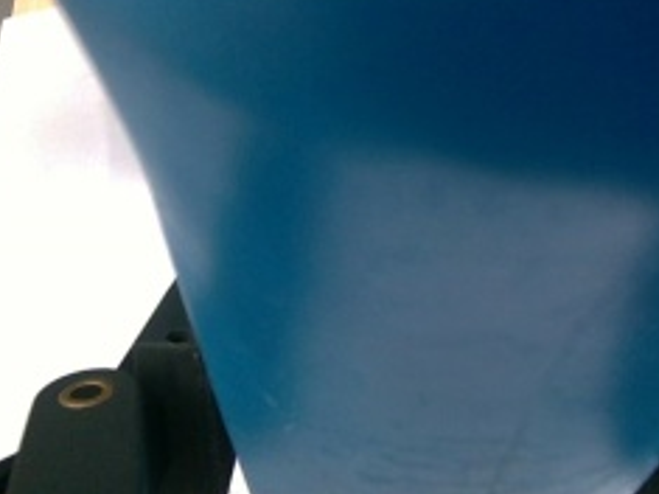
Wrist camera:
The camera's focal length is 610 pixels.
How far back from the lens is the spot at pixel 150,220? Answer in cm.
approx. 37.2cm
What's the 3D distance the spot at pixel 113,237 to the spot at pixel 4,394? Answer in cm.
approx. 10.5cm
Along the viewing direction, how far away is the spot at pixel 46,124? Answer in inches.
approx. 17.2in
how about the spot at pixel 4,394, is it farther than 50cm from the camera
no
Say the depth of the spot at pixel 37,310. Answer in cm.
approx. 34.5cm
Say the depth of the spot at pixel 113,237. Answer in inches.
approx. 14.5in
